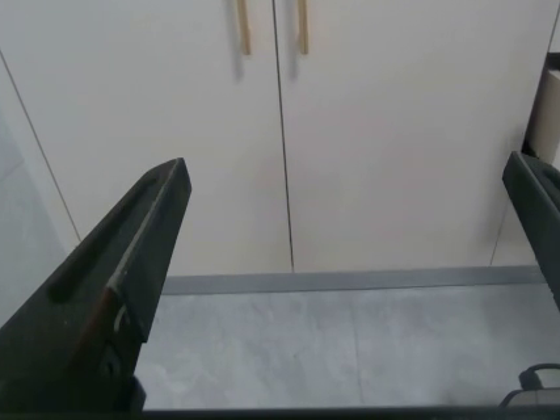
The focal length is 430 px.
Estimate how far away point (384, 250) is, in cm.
83.4
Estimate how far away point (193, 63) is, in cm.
59.7
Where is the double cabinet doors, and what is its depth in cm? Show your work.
Position in the image: (161, 104)
Edges: (26, 111), (530, 111)
Size in pixels = 530 - 26 = 504 px
Physical size: about 76.4 cm
Distance = focal length * physical size / size in pixels = 430 * 76.4 / 504 = 65.2 cm
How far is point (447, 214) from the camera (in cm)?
78.3
